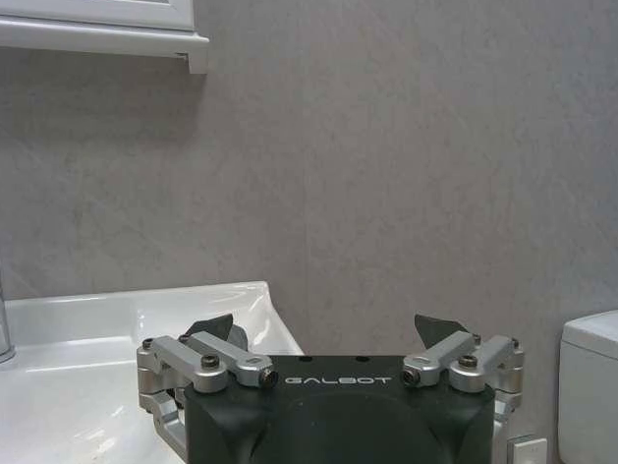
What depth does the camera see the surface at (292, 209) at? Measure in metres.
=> 0.710 m
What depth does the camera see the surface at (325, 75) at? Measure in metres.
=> 0.710 m
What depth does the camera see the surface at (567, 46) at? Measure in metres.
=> 0.853 m
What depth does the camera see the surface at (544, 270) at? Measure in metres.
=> 0.872 m
